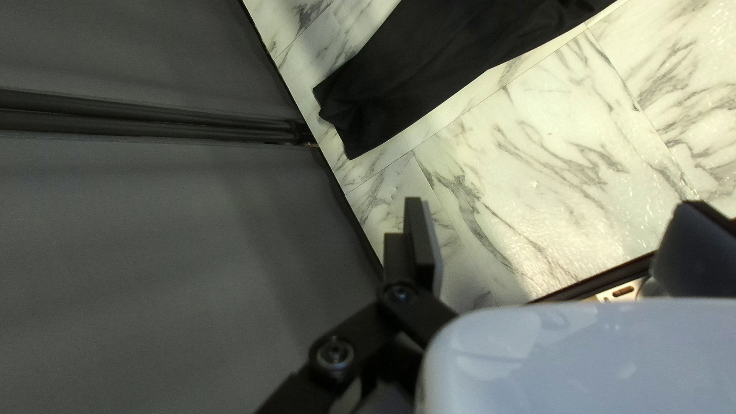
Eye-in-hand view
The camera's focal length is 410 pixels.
spatial distance the shirt at [460, 73] to the surface at [269, 229]: 38.0 cm
the shirt at [460, 73] depth: 64.4 cm
the surface at [603, 37] camera depth: 56.0 cm
the surface at [599, 370] camera range: 6.5 cm
proximity winner the surface at [505, 131] vs the surface at [396, 296]: the surface at [396, 296]
nearer to lens (the surface at [142, 306] / the surface at [559, 122]): the surface at [142, 306]
real distance the surface at [396, 296] to the surface at [142, 306]: 41.0 cm
the surface at [269, 229] camera depth: 62.4 cm
